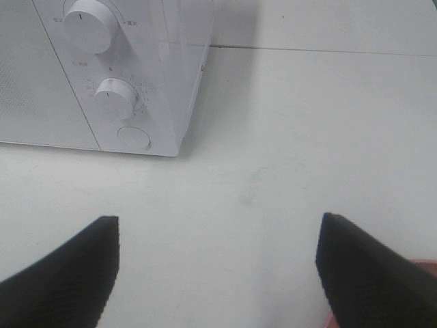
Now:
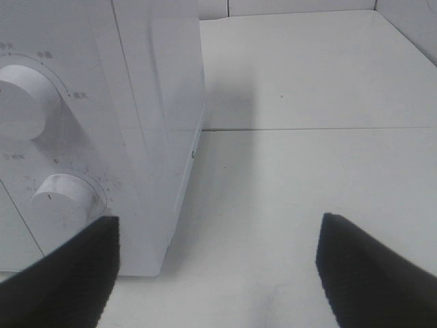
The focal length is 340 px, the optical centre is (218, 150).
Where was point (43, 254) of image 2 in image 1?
[94, 137]
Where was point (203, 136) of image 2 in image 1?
[210, 51]
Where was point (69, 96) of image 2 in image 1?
[124, 23]
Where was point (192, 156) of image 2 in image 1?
[202, 70]
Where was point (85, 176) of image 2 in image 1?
[130, 81]
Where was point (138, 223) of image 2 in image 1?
[165, 118]
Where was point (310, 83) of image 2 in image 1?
[311, 3]
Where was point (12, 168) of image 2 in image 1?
[78, 72]
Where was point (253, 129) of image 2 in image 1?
[254, 47]
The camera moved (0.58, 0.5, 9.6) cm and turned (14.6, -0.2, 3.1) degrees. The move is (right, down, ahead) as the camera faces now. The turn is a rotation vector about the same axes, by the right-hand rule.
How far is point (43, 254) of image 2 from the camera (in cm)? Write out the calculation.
Match in image 1: (94, 137)
Lens distortion: small
With the camera's turn undone = (94, 137) rotated by (-14.6, 0.2, -3.1) degrees = (94, 232)
Parallax in x = 94 − 43 = 51 px
Pixels from centre = 94 − 218 = -124 px
Depth = (focal length × move right − pixels from centre × move ahead) / parallax = (340 × 0.58 − (-124) × 9.6) / 51 = (197.2 − (-1190.4)) / 51 = 1387.6 / 51 = 27.2 cm
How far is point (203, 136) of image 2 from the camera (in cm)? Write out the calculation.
Match in image 1: (210, 51)
Lens distortion: small
With the camera's turn undone = (210, 51) rotated by (-14.6, 0.2, -3.1) degrees = (209, 141)
Parallax in x = 209 − 203 = 6 px, too small to triangulate
Depth ≈ 48.1 cm
